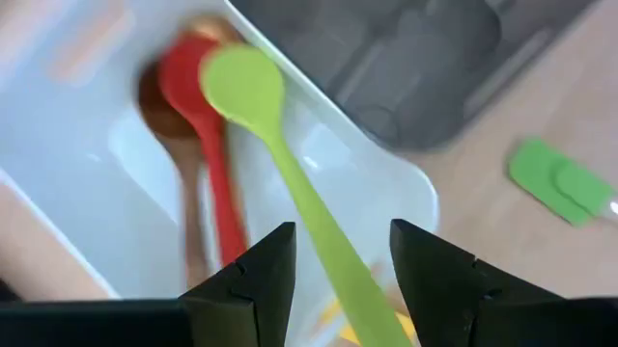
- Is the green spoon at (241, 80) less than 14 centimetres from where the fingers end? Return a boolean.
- true
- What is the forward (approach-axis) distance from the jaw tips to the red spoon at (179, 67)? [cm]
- I'd say 9.6 centimetres.
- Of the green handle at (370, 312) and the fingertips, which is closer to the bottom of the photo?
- The green handle at (370, 312) is closer to the bottom edge than the fingertips.
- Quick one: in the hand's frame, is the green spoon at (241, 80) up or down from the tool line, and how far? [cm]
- Move 4.7 centimetres up.
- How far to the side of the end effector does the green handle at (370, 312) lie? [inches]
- For the green handle at (370, 312): 0.5 inches right.
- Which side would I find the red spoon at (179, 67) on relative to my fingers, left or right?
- My answer: left.
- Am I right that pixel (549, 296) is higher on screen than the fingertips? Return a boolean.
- False.
